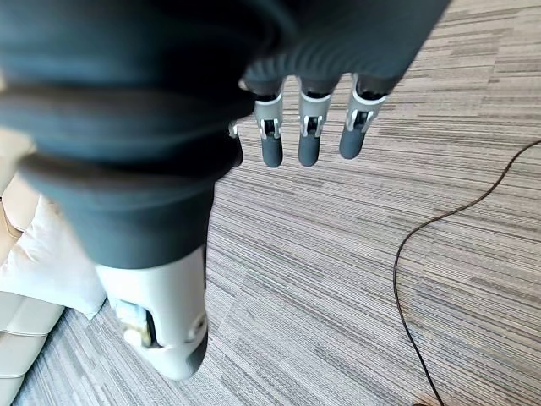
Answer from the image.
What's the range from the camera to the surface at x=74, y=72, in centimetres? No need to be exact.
It's roughly 4 centimetres from the lens.

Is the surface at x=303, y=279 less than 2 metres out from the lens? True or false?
true

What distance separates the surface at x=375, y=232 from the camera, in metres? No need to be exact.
0.68 metres from the camera.

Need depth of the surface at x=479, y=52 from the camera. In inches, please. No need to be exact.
I'd say 28 inches.

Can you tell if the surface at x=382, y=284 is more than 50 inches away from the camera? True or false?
false

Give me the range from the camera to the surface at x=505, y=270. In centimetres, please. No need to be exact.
The camera is 52 centimetres from the surface at x=505, y=270.

